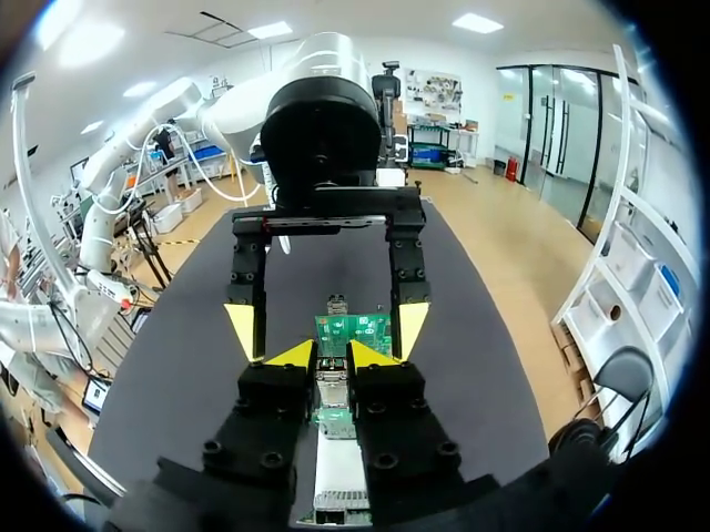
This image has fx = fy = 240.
Operator: Which one's further back, the spot at pixel 305,335 or the spot at pixel 474,130?
Robot: the spot at pixel 474,130
Operator: What is the depth value of the spot at pixel 423,123?
Robot: 10.7 ft
Operator: The spot at pixel 513,113 is how far from the camera?
Robot: 8.8 ft
